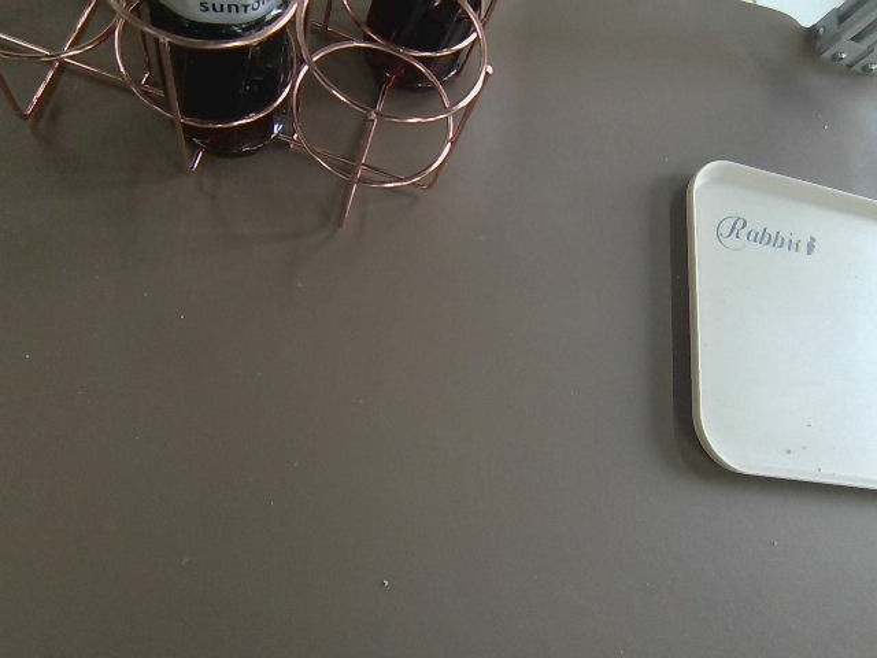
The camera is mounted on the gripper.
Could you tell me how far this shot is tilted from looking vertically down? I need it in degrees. 22
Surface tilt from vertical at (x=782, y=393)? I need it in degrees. 90
